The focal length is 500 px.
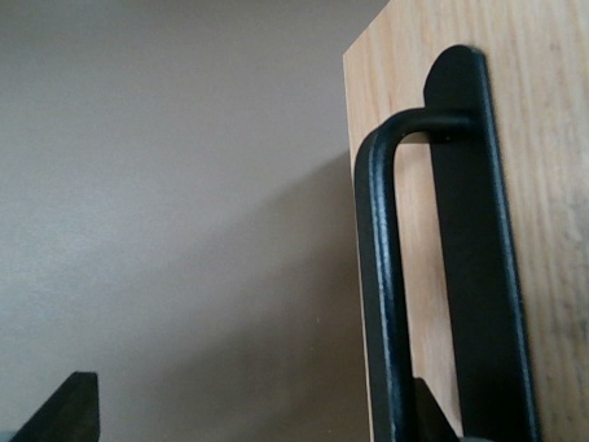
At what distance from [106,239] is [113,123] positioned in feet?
0.28

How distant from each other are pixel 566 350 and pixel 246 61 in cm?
33.8

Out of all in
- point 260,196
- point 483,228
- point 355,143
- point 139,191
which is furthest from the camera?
point 260,196

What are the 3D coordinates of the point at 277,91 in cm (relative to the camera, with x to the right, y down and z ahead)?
(-1.4, -10.5, 40.1)

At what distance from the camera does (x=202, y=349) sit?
1.177 feet

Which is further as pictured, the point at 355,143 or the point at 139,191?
the point at 139,191

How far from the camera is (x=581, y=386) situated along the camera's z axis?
0.369 ft

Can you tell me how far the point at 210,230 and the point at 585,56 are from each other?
0.966 ft

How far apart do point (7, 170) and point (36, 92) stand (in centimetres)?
6.0

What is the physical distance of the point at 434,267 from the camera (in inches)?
6.29

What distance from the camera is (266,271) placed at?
379 millimetres

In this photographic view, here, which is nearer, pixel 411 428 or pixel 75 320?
pixel 411 428

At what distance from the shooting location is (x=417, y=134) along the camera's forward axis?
139 millimetres

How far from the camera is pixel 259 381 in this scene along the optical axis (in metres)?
0.37

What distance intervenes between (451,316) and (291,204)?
248mm

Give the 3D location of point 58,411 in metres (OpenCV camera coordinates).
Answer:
(-0.058, 0.047, 0.124)

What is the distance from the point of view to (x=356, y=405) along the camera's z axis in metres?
0.38

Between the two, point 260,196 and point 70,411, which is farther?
point 260,196

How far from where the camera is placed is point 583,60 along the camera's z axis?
0.361 ft

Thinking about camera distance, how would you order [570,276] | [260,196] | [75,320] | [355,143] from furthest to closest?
[260,196], [75,320], [355,143], [570,276]

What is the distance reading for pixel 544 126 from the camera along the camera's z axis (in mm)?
120

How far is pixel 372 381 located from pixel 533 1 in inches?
3.98

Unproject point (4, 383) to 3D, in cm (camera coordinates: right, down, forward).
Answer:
(-18.7, 10.4, 32.2)
